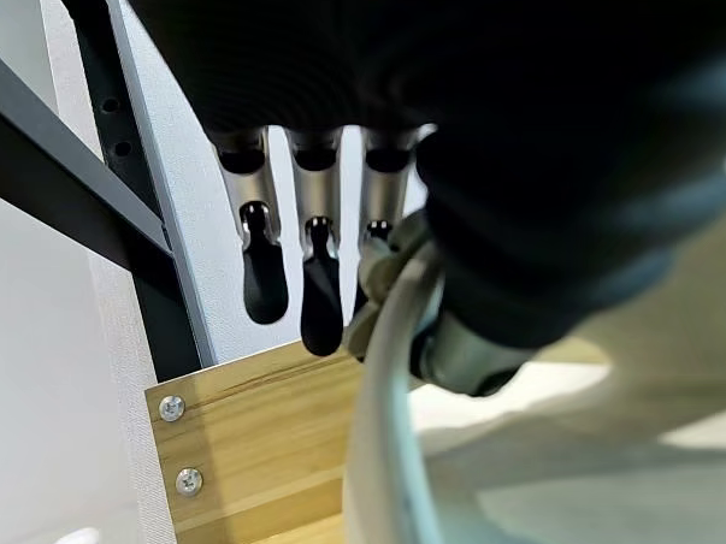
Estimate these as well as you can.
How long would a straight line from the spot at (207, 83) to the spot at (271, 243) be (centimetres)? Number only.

8.2

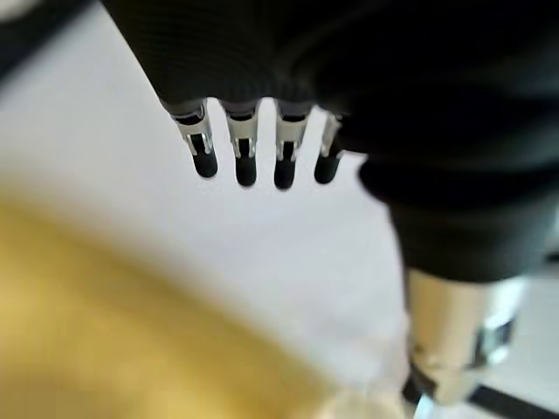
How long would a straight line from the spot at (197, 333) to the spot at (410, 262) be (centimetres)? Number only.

17.6

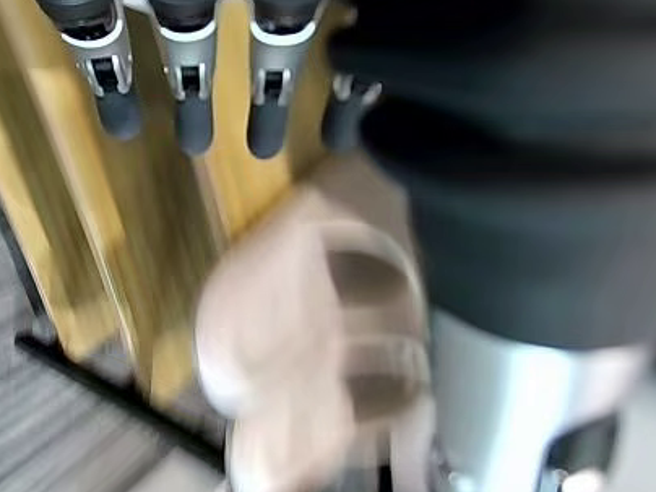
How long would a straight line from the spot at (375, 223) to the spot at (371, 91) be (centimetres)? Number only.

20.9

